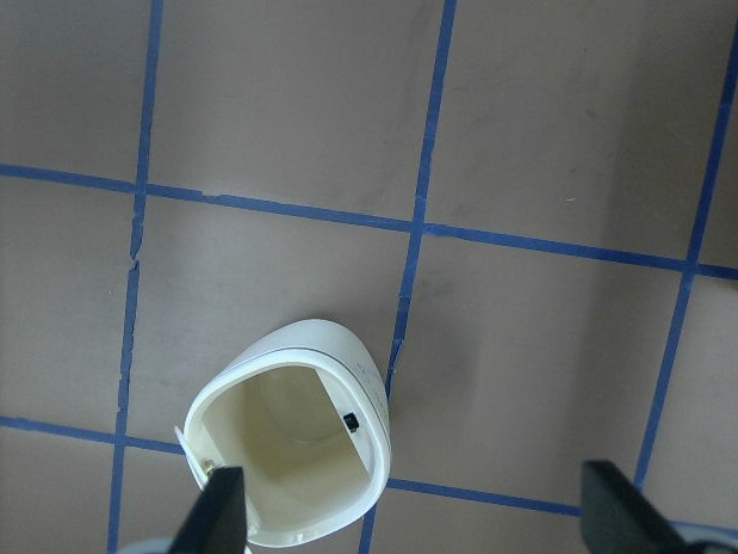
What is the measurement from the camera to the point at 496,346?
489mm

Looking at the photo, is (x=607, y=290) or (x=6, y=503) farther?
(x=6, y=503)

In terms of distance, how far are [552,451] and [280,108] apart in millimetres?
389

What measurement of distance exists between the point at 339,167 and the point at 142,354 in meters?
0.25

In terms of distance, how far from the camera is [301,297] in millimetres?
491

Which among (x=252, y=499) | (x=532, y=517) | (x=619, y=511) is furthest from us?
(x=532, y=517)

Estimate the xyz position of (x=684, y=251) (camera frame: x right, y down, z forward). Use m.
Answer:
(0.269, -0.022, 0.467)

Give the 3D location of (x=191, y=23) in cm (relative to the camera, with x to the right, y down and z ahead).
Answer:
(-14.7, -21.0, 45.5)

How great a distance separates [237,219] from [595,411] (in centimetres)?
36.1

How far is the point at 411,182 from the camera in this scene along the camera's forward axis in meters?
0.47

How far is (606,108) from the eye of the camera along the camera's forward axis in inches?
17.78

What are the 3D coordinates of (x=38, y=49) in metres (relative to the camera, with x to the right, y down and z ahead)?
(-0.280, -0.193, 0.465)

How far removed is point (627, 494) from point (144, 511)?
525mm

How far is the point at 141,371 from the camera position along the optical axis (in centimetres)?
51.2

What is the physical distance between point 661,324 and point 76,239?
1.710ft

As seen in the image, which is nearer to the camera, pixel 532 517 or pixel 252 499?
pixel 252 499

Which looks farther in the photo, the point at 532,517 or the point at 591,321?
the point at 532,517

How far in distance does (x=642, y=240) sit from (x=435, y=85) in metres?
0.22

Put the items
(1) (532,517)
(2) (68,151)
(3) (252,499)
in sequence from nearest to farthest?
(3) (252,499), (2) (68,151), (1) (532,517)

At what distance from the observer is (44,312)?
50.7 cm

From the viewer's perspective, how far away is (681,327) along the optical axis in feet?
1.57

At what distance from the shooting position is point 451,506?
20.31 inches

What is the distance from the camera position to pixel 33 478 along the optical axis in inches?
21.10
